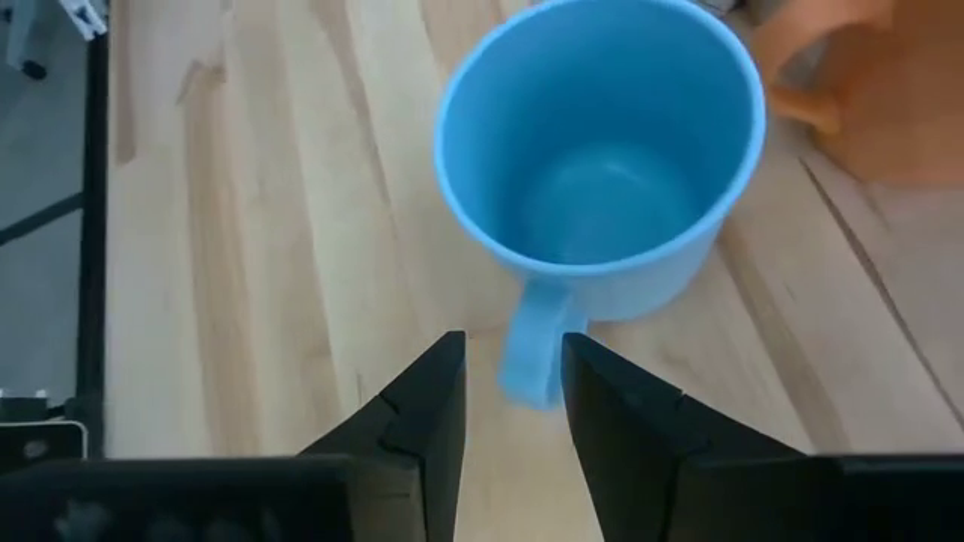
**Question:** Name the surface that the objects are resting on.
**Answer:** A light wooden tabletop

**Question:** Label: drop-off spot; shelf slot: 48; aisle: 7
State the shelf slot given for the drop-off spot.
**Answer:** Slot 48

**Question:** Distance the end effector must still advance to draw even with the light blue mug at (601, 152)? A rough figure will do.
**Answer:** 122 millimetres

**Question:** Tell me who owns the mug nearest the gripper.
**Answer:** I can't tell from the photo who owns it.

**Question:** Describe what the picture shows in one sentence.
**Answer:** A dark two-fingered gripper is positioned around the handle of an empty light blue mug on a wooden table, with part of an orange mug at the upper right.

